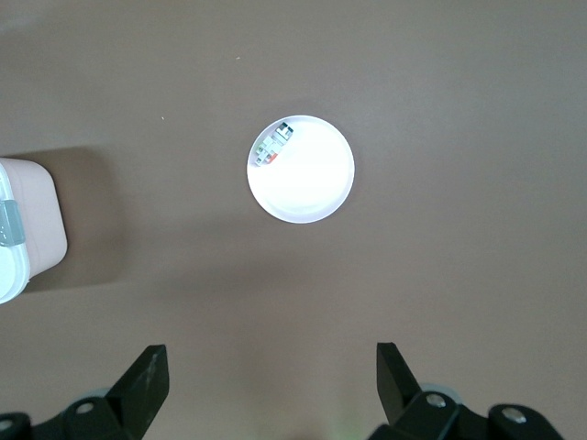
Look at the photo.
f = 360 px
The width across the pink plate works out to 0.19 metres.
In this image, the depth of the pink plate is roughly 0.63 metres.
